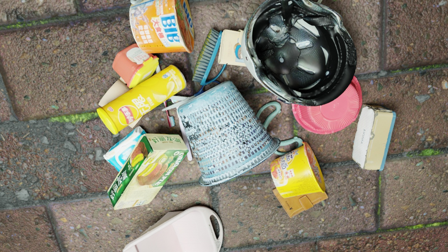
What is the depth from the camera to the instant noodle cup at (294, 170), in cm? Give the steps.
Edge pixels: (302, 142), (323, 192)
True size across the view ≈ 14.8 cm
Size in pixels = √((323 − 302)² + (192 − 142)²) = 54 px
Focal length ≈ 320 px
Distance from the camera = focal length × true size ÷ size in pixels = 320 × 14.8 ÷ 54 = 87.7 cm
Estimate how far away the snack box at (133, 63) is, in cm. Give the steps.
Edge pixels: (125, 82), (156, 56)
True size across the view ≈ 10.2 cm
Size in pixels = √((156 − 125)² + (82 − 56)²) = 40 px
Distance from the camera = focal length × true size ÷ size in pixels = 320 × 10.2 ÷ 40 = 81.6 cm
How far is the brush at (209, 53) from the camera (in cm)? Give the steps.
Edge pixels: (221, 30), (202, 85)
True size across the view ≈ 14.5 cm
Size in pixels = √((221 − 202)² + (85 − 30)²) = 58 px
Distance from the camera = focal length × true size ÷ size in pixels = 320 × 14.5 ÷ 58 = 80.0 cm
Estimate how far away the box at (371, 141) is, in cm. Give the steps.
Edge pixels: (379, 105), (364, 169)
True size across the view ≈ 17.6 cm
Size in pixels = √((379 − 364)² + (169 − 105)²) = 66 px
Distance from the camera = focal length × true size ÷ size in pixels = 320 × 17.6 ÷ 66 = 85.3 cm
